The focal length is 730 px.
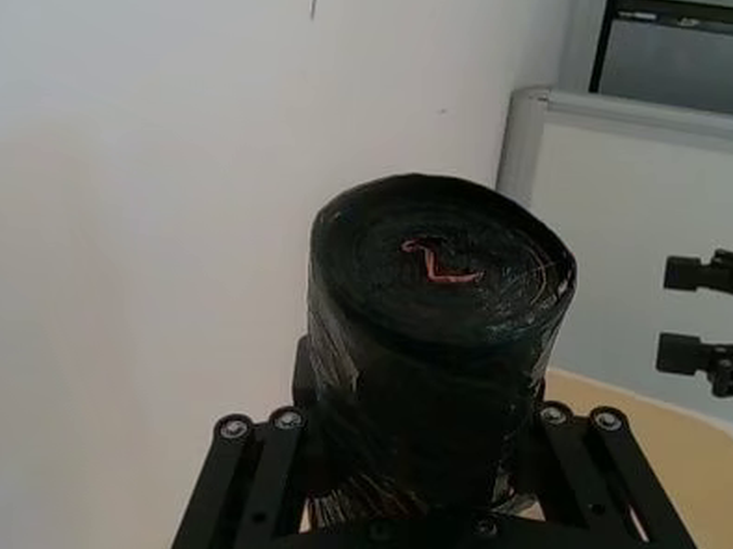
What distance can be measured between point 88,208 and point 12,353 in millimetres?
53

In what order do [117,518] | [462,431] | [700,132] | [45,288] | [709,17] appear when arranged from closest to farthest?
[462,431] < [45,288] < [117,518] < [700,132] < [709,17]

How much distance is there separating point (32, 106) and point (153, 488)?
180 millimetres

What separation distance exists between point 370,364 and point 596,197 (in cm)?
70.6

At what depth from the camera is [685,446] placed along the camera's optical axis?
0.439m

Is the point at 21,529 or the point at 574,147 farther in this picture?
the point at 574,147

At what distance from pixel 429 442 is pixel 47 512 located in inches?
7.33

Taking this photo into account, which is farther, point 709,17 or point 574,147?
point 709,17

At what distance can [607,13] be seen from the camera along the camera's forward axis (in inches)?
40.70

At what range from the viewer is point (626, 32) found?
1036 millimetres

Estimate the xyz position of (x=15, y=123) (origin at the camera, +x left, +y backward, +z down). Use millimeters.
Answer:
(100, -212, -43)

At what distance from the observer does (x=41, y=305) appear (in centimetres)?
23.9

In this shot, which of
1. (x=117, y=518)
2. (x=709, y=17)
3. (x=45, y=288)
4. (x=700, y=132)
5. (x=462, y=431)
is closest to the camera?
(x=462, y=431)

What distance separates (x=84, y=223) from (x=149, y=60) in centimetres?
6.1

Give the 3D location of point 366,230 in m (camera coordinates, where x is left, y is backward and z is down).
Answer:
(0.000, -0.143, -0.008)

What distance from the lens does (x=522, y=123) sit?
785 mm

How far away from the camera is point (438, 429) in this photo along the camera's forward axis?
134 millimetres

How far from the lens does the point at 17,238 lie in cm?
22.4

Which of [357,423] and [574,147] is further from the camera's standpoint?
[574,147]

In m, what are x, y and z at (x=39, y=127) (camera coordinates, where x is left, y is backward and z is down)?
(0.097, -0.221, -0.044)

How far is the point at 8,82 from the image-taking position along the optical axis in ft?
0.680

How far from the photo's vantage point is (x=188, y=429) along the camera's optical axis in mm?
342

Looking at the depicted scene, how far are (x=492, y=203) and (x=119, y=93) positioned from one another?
0.154 meters
